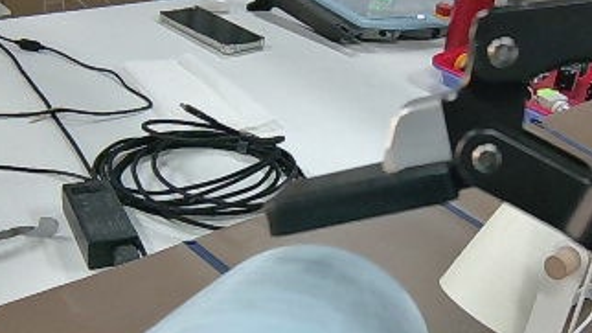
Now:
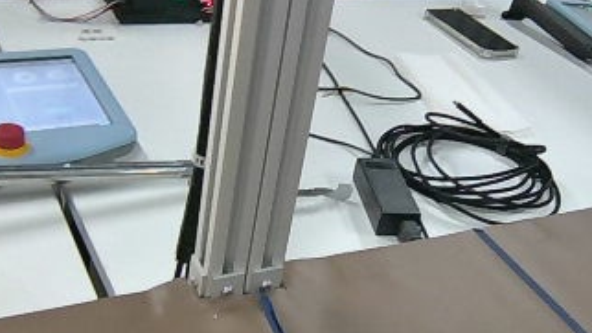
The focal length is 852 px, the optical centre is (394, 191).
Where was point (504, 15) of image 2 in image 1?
[250, 7]
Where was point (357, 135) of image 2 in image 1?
[71, 159]
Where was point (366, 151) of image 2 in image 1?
[81, 176]
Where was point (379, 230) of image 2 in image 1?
[91, 263]
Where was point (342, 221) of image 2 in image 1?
[47, 260]
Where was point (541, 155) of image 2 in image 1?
[282, 146]
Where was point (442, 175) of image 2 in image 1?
[167, 187]
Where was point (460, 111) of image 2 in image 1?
[190, 114]
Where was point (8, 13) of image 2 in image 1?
out of view
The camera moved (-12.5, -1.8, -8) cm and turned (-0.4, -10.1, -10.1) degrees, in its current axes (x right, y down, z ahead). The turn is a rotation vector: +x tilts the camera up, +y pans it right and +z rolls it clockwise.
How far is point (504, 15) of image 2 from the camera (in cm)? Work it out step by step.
Match in image 1: (250, 7)
Lens distortion: small
Without the rotation = (250, 7) rotated by (0.4, 10.1, 10.1) degrees = (435, -6)
Parallax in x = 435 - 504 = -69 px
Pixels from centre = 435 - 394 = 41 px
Depth = (focal length * move right - pixels from centre * move ahead) / parallax = (852 * (-12.5) - 41 * (-8)) / (-69) = (-10650 - (-328)) / (-69) = -10322 / (-69) = 149.6 cm
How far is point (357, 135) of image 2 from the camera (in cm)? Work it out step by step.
Match in image 1: (71, 159)
Lens distortion: small
Without the rotation = (71, 159) rotated by (0.4, 10.1, 10.1) degrees = (243, 114)
Parallax in x = 243 - 357 = -114 px
Pixels from centre = 243 - 394 = -151 px
Depth = (focal length * move right - pixels from centre * move ahead) / parallax = (852 * (-12.5) - (-151) * (-8)) / (-114) = (-10650 - 1208) / (-114) = -11858 / (-114) = 104.0 cm
